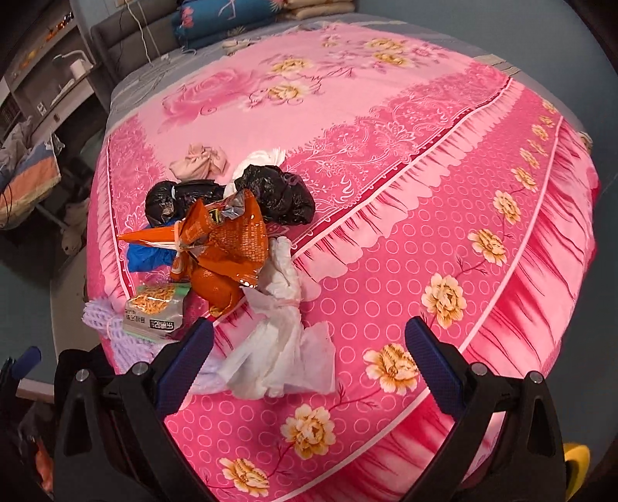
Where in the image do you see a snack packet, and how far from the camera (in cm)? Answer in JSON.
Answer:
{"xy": [154, 312], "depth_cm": 17.6}

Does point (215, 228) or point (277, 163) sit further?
point (277, 163)

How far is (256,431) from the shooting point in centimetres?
16.0

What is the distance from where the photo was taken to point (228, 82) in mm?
478

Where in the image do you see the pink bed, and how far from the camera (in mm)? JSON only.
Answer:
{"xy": [424, 161], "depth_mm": 279}

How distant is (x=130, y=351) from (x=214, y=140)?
0.344 m

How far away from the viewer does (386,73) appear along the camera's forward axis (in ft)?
1.332

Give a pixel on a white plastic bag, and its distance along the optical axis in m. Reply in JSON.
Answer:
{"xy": [281, 347], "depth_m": 0.151}

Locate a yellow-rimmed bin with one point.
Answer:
(575, 459)

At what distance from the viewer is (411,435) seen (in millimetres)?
145

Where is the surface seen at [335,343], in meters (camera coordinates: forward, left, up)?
(0.195, -0.021, -0.081)

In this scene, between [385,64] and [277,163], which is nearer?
[277,163]

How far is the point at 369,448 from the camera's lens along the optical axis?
0.476ft

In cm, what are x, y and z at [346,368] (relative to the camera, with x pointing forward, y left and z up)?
(18.4, -3.0, -10.2)

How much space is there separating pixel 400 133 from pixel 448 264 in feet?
0.705

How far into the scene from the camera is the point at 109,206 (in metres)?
0.314

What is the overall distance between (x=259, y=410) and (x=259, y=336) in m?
0.081

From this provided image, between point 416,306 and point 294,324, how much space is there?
11.8 centimetres

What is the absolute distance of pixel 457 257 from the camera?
21.7 cm

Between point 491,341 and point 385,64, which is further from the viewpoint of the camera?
point 385,64

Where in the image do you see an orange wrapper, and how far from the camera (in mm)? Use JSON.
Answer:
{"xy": [227, 239], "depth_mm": 184}

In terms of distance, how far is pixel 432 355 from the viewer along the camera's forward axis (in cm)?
8.3
